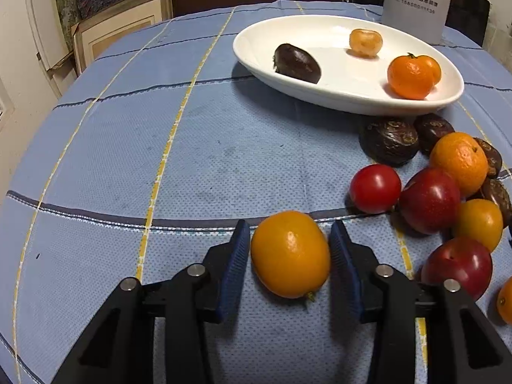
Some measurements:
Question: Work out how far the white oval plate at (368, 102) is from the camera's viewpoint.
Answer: Looks like 14.2 cm.

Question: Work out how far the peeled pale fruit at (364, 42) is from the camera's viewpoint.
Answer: Looks like 23.7 cm.

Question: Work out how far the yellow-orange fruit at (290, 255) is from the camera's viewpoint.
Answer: Looks like 9.2 cm.

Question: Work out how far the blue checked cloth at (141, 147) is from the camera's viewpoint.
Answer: Looks like 17.1 cm.

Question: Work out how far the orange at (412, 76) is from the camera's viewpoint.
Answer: Looks like 17.2 cm.

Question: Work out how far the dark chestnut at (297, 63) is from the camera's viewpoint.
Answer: Looks like 16.5 cm.

